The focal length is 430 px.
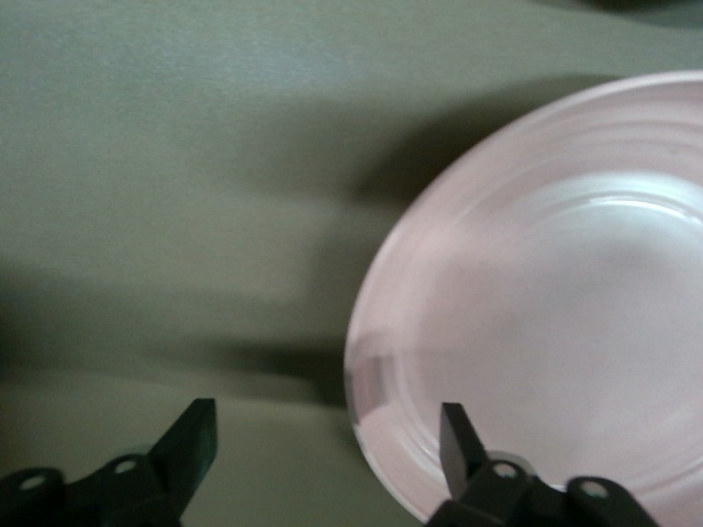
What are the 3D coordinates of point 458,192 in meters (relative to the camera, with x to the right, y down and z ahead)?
(0.036, -0.027, 0.149)

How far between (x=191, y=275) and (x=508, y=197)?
121 mm

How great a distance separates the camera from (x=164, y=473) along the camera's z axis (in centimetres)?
11.6

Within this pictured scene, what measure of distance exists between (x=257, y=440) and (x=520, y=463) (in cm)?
12.0

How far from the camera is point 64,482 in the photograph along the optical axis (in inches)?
4.12

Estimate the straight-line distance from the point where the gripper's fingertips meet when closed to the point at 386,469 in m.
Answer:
0.032

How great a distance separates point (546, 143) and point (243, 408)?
159 millimetres

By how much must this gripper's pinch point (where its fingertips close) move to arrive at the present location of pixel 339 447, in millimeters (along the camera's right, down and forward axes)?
(4, 19, 28)

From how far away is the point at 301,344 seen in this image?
173 mm

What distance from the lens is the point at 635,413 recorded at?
184mm

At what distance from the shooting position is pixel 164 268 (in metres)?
0.162

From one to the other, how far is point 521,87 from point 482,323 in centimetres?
8.7

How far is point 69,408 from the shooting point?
0.606 ft

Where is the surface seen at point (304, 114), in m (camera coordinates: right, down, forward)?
(-0.017, -0.052, 0.143)

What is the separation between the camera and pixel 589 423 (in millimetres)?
186

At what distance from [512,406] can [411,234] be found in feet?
0.301

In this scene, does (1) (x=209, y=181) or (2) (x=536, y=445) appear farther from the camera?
(2) (x=536, y=445)

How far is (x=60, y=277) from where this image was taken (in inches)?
6.42

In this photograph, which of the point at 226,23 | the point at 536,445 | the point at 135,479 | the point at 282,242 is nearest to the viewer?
the point at 135,479

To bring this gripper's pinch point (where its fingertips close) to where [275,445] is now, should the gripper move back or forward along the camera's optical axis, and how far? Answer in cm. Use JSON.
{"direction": "forward", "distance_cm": 2.7}

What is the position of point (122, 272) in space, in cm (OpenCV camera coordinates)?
(-8.9, 0.2, 16.2)

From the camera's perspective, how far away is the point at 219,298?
16.6cm

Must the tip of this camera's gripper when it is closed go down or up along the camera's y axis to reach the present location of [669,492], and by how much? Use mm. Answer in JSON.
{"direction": "down", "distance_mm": 39}

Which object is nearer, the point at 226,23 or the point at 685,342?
the point at 226,23

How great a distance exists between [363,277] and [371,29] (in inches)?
3.33

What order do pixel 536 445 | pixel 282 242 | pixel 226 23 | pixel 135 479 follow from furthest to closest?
pixel 536 445 → pixel 282 242 → pixel 226 23 → pixel 135 479
